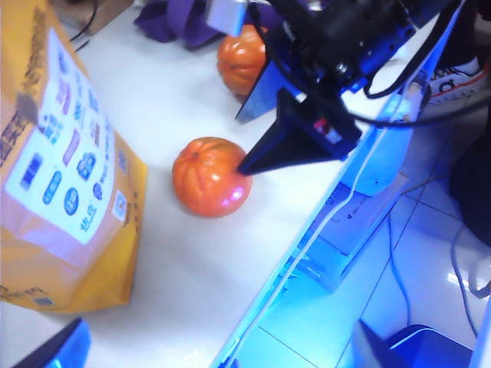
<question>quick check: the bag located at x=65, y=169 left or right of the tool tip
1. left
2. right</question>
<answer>1</answer>
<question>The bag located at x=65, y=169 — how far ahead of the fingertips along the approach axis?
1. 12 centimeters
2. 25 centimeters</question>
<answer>1</answer>
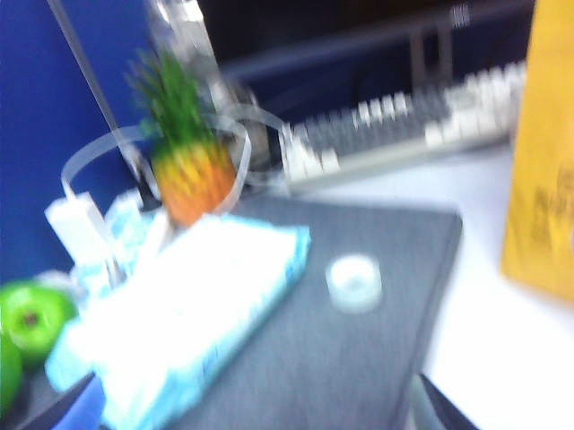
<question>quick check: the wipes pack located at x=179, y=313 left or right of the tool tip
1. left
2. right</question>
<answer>1</answer>
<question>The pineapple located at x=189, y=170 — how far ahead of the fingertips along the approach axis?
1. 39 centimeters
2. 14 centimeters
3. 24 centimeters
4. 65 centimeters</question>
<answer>1</answer>
